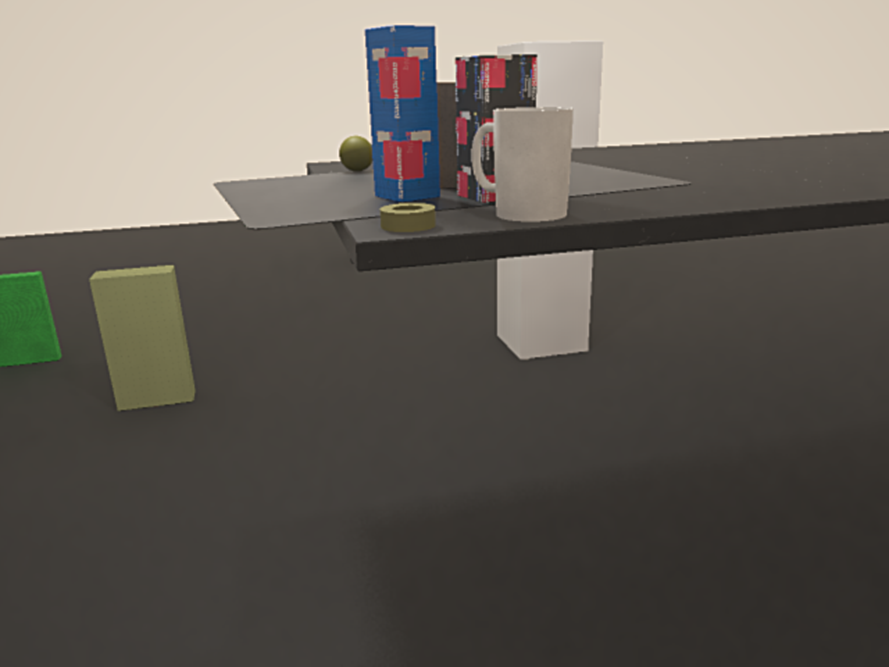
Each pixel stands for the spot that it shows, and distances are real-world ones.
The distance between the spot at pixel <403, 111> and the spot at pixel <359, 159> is 12.1 in.
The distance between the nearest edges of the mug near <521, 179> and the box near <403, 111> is 3.4 in.
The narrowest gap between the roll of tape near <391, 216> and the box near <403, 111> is 4.3 in.
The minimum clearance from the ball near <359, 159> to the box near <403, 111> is 8.7 in.
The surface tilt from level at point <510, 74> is 90°.
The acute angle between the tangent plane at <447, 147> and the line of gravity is 0°.
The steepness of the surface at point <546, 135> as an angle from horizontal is 89°.
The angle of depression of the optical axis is 20°.
